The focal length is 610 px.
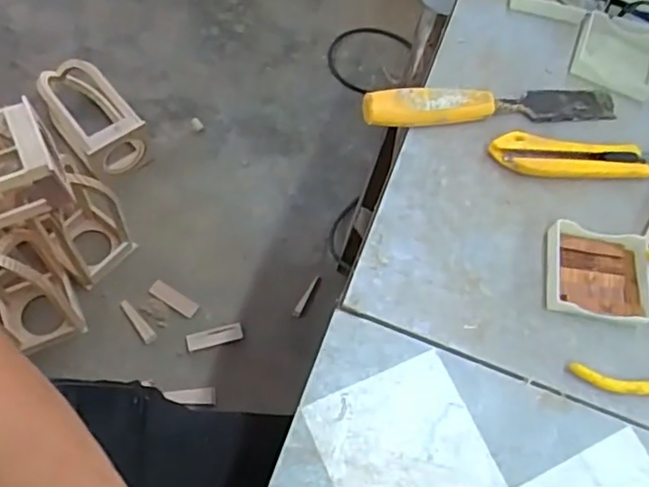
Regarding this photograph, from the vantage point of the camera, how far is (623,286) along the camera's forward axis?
470 millimetres

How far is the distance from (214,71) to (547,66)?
96.0cm

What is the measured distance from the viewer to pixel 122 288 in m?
1.154

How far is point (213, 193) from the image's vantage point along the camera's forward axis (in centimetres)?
127.4

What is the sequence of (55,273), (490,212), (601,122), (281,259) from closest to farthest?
(490,212) → (601,122) → (55,273) → (281,259)

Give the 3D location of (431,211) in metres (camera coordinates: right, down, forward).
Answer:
(0.085, -0.026, 0.488)

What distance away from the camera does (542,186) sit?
0.505 metres

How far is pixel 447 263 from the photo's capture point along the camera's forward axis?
18.56 inches

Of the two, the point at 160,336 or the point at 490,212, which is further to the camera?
the point at 160,336

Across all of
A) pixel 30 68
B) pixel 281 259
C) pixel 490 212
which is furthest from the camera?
pixel 30 68

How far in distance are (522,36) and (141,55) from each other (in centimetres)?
104.3

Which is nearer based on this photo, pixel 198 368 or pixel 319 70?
pixel 198 368

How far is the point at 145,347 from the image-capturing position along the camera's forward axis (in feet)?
3.616

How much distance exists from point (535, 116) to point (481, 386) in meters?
0.246

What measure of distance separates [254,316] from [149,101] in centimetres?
54.4

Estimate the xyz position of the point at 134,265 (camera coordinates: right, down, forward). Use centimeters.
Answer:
(-36.6, 4.3, 117.5)

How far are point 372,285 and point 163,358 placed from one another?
740 mm

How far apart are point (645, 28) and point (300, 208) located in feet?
2.615

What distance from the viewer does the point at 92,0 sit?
1438mm

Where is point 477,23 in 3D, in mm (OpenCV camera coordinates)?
(146, -210, 582)

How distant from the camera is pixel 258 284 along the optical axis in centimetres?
119.3

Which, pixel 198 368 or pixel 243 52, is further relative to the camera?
pixel 243 52

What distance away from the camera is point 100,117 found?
4.269 ft
